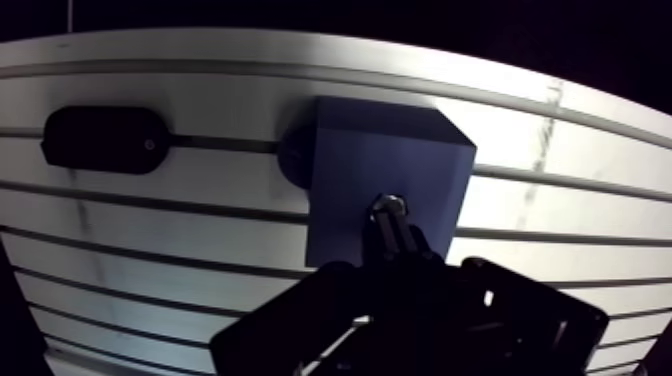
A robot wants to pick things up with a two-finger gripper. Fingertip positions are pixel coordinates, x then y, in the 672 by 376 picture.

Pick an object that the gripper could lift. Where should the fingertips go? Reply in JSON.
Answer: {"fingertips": [[98, 91], [108, 180]]}

